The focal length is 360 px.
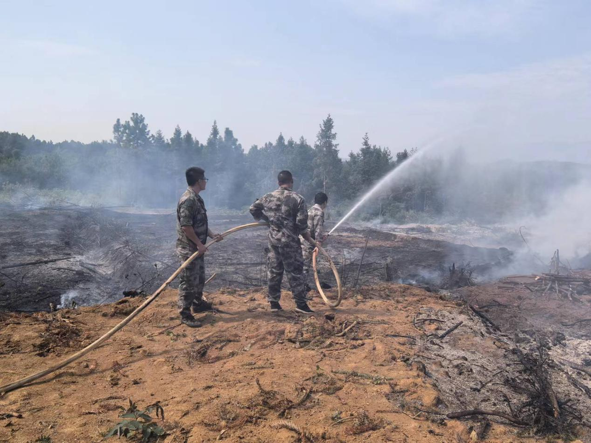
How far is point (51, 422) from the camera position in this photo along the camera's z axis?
9.50 ft

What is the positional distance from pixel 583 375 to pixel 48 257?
12933 mm

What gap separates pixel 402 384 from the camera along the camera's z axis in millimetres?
3701

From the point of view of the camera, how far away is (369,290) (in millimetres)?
7750

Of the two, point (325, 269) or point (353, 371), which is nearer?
point (353, 371)

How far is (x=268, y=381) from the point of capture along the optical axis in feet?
12.0

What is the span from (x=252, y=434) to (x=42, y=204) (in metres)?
30.1

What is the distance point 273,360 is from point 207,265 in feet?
23.8

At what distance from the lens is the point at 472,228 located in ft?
85.5

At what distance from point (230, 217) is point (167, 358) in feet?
77.8

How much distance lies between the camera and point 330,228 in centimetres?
2227

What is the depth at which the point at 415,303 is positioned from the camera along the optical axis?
6837 mm

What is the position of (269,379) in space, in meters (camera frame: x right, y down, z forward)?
(-0.26, 1.63, 3.72)

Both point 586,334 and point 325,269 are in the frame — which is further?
point 325,269

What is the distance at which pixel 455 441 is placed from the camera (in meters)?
2.88

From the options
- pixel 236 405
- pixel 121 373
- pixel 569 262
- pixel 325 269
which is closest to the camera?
pixel 236 405

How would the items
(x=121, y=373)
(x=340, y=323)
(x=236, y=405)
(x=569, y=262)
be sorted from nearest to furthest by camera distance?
(x=236, y=405)
(x=121, y=373)
(x=340, y=323)
(x=569, y=262)

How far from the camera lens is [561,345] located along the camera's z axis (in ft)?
17.6

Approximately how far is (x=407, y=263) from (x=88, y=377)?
10954 mm

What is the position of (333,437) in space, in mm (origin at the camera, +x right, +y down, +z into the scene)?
(301, 1698, 2826)

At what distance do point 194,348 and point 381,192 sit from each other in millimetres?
26908

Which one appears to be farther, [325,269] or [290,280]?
[325,269]

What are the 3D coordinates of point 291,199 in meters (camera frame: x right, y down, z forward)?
(-0.07, -0.36, 5.75)
